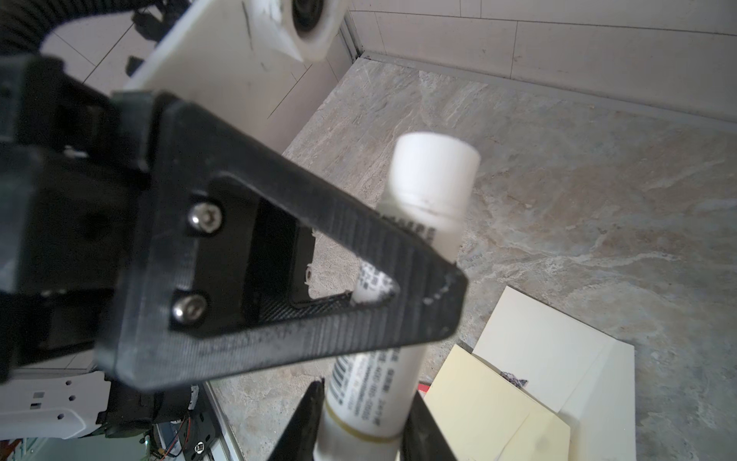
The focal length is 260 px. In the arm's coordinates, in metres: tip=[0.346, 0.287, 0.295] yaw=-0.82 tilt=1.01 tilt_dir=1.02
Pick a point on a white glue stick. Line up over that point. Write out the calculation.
White glue stick: at (372, 386)
Spot straight below the gripper: (440, 395)
Error right in the picture ≈ 0.018 m (as if seen from straight overhead; perspective puts the point's pixel left of the landing spot)
Error up in the picture ≈ 0.003 m
Picture right, in the arm's axes = (cos(yaw), sin(yaw)) = (cos(-0.82), sin(-0.82)) = (0.682, -0.731)
Picture up, in the arm's axes = (-sin(yaw), cos(yaw)) = (0.731, 0.682)
Move = error right · picture right + error up · picture up = 0.018 · (0.682, -0.731) + 0.003 · (0.731, 0.682) = (0.014, -0.011) m
New position = tip + move = (0.346, 0.287) + (0.014, -0.011) = (0.360, 0.276) m
Distance to move = √(0.014² + (-0.011)²) = 0.018 m
Lined up before moving (within 0.02 m)? 0.018 < 0.02, so yes
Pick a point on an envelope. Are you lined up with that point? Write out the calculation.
Envelope: at (574, 365)
Spot straight below the gripper: (440, 395)
Error right in the picture ≈ 0.144 m
Error up in the picture ≈ 0.026 m
Picture right, in the arm's axes = (cos(yaw), sin(yaw)) = (cos(-0.82), sin(-0.82)) = (0.682, -0.731)
Picture up, in the arm's axes = (-sin(yaw), cos(yaw)) = (0.731, 0.682)
Move = error right · picture right + error up · picture up = 0.144 · (0.682, -0.731) + 0.026 · (0.731, 0.682) = (0.117, -0.088) m
New position = tip + move = (0.346, 0.287) + (0.117, -0.088) = (0.463, 0.199) m
Distance to move = √(0.117² + (-0.088)²) = 0.146 m
Lined up (within 0.02 m)? 0.146 ≥ 0.02, so no
